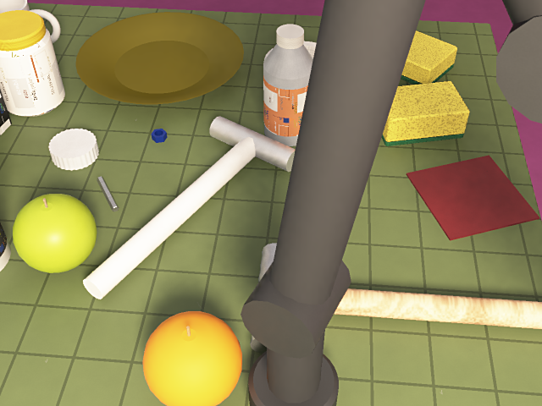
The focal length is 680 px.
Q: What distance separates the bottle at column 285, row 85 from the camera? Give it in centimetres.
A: 75.4cm.
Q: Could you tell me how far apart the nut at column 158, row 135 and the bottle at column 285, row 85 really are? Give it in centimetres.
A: 17.7cm.
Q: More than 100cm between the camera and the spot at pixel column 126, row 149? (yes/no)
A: No.
